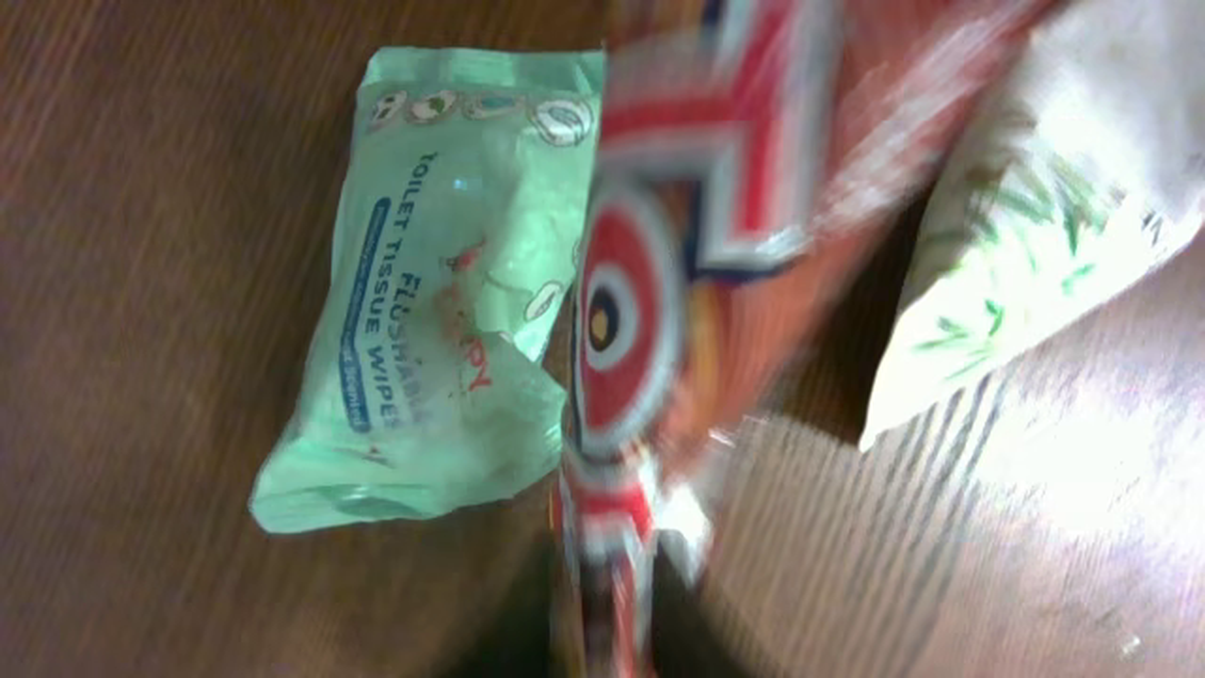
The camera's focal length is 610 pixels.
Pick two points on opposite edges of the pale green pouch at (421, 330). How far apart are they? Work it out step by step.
Real size: about 12.6 cm
Opposite edges: (400, 516), (455, 50)
Apparent size = sqrt((455 - 400)^2 + (516 - 50)^2) = 469 px
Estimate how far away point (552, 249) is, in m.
0.14
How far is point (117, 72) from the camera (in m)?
0.17
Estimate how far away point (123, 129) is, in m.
0.17
